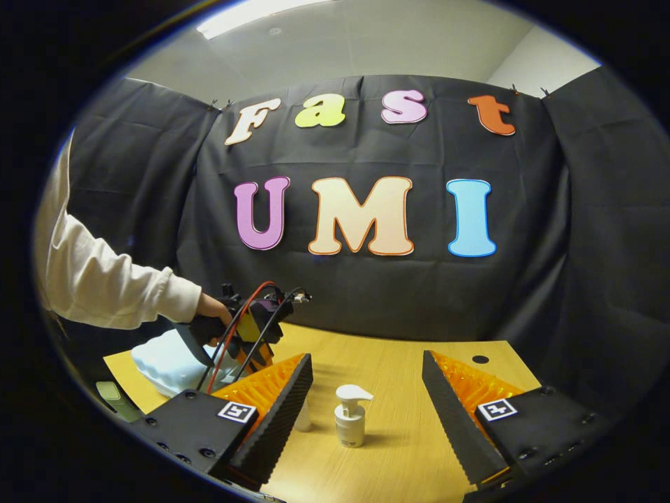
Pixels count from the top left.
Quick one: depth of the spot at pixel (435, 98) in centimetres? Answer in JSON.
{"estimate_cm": 68.7}
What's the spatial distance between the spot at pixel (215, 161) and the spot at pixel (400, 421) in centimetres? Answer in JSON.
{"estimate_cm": 140.8}
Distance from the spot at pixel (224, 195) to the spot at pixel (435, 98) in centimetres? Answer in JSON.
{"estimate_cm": 108.6}
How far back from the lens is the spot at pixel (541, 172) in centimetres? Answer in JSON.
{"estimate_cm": 52.6}
